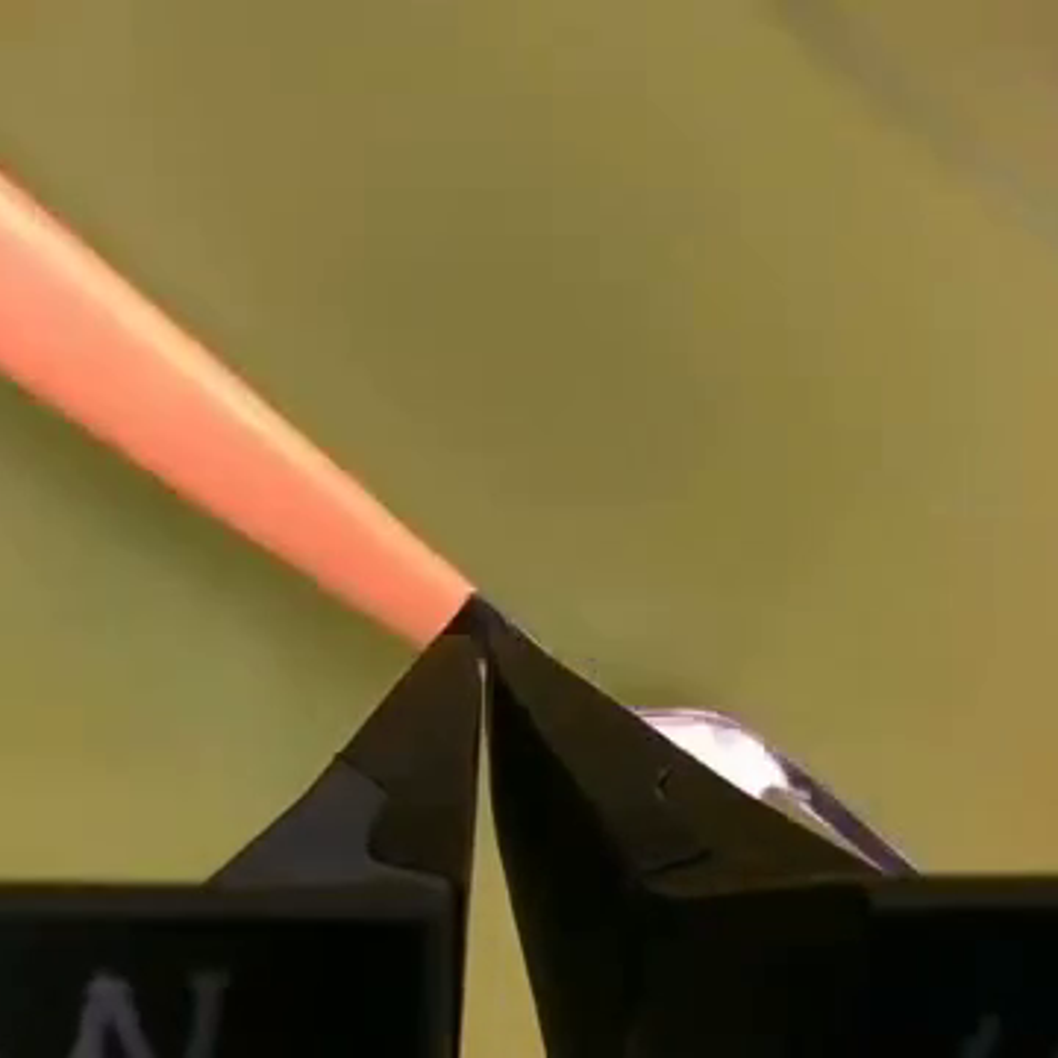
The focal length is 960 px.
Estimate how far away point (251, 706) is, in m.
0.130
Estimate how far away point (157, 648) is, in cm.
12.8
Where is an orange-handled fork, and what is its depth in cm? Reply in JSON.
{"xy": [60, 324], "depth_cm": 11.5}
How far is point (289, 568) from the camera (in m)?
0.127
